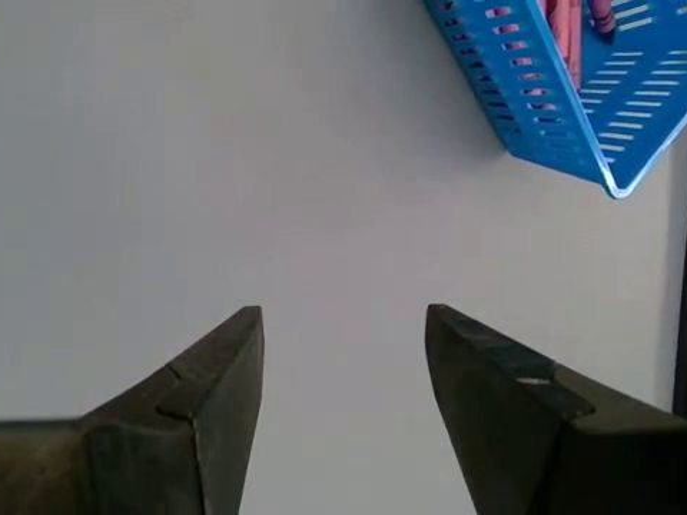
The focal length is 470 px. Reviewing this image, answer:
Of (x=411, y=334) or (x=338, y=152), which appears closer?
(x=338, y=152)

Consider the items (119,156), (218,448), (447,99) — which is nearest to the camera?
(218,448)

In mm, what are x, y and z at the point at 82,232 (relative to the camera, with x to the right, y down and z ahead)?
(-89, -9, 150)

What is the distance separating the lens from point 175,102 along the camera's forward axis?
0.517ft

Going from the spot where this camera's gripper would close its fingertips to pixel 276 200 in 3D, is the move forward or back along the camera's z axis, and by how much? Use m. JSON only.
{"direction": "forward", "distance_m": 0.074}

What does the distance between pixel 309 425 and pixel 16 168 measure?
0.512 feet

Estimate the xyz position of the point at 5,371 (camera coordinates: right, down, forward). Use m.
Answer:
(-0.115, 0.039, 0.146)

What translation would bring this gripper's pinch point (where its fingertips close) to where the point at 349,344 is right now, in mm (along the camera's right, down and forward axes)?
(2, 21, 105)

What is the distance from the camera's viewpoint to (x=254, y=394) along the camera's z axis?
0.304ft

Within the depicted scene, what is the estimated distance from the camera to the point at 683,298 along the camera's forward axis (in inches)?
13.72

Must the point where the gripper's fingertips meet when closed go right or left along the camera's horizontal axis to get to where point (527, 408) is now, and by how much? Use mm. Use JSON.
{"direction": "right", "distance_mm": 26}

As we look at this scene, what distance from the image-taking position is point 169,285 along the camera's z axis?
168 millimetres

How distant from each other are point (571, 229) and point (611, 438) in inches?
9.48

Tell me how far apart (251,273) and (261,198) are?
1.20 inches

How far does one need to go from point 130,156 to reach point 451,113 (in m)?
0.141

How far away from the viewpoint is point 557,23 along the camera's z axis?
21.6cm

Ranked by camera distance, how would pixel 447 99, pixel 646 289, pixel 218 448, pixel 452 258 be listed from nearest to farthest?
pixel 218 448 < pixel 447 99 < pixel 452 258 < pixel 646 289

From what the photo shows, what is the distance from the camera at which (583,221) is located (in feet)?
0.913

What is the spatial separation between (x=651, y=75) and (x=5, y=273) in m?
0.284

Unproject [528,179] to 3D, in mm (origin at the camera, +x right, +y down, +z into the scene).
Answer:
(95, -41, 251)

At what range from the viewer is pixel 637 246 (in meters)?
0.310

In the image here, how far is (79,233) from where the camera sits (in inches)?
5.91

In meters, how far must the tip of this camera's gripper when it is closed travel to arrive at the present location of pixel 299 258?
0.087

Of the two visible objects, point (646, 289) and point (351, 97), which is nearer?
point (351, 97)

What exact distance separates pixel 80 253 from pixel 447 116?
0.539ft

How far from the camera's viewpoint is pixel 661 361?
0.353 meters
